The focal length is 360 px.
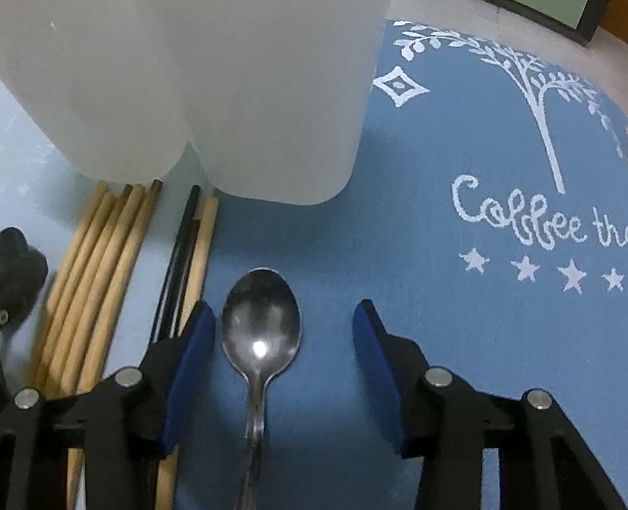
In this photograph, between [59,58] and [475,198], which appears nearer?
[59,58]

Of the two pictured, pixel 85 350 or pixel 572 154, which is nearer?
pixel 85 350

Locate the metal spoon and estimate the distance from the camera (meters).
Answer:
(260, 332), 0.118 meters

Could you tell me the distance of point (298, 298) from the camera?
131 mm

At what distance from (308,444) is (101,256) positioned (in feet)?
0.369

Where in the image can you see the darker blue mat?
[485,365]

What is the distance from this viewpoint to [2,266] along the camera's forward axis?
0.363 ft

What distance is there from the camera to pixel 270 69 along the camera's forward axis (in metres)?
0.080

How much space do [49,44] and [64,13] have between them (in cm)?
1.4

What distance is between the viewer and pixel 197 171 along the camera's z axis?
0.502ft

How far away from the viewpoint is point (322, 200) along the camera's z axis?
0.478ft

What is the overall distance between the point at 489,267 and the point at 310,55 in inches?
4.30

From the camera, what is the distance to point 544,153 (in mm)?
160

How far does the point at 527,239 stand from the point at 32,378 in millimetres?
225

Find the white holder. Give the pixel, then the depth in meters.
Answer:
(190,35), 0.072 meters

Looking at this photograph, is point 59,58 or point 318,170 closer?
point 59,58

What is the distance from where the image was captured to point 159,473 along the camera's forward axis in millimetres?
100

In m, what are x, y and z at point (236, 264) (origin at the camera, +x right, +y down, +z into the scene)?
(-0.030, 0.004, 0.136)

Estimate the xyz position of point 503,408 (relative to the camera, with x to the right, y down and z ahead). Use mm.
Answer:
(47, 38, 73)

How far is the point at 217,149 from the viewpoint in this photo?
4.80 inches
